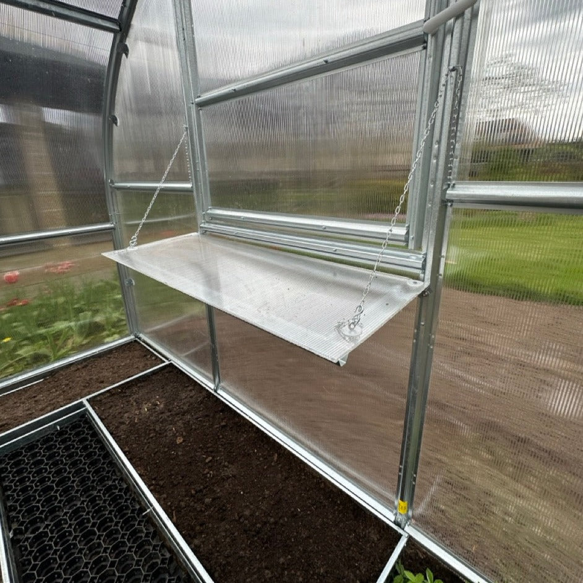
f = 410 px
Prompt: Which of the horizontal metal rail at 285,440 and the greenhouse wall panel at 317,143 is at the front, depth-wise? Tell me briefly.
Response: The greenhouse wall panel, it seems.

